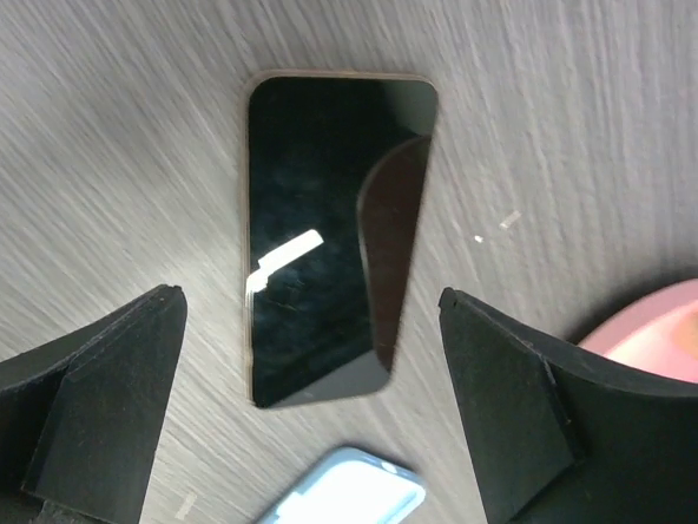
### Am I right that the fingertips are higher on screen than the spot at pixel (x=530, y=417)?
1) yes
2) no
1) yes

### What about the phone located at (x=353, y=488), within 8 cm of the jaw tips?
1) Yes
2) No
2) No

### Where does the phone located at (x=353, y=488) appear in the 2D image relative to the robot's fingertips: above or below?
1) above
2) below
2) below

